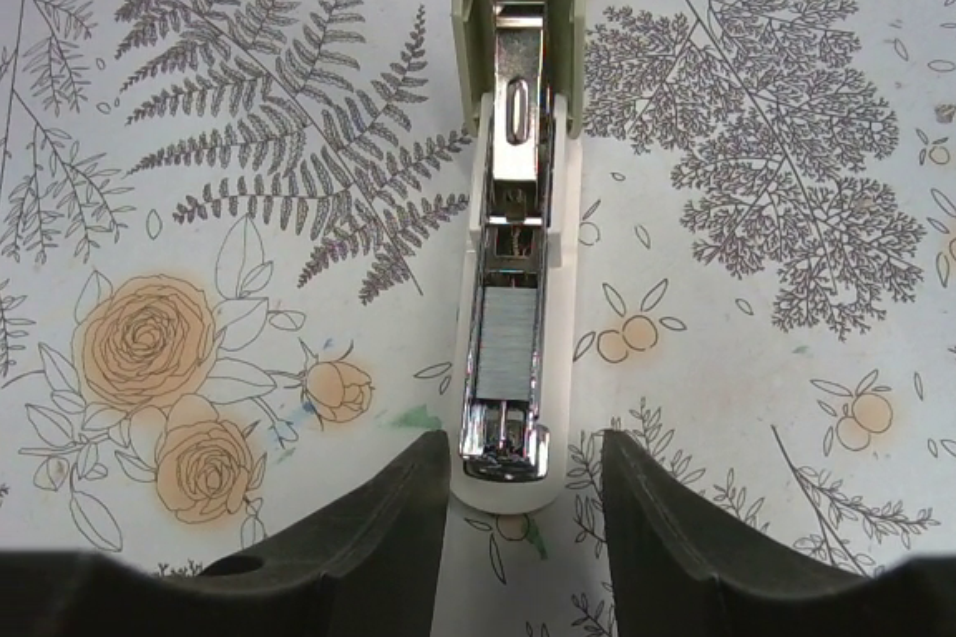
How far is it, along the gripper's heading, from the fingertips to the stapler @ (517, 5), in cm?
6.7 centimeters
Quick one: lateral offset from the jaws to the stapler, in cm?
0.2 centimeters left
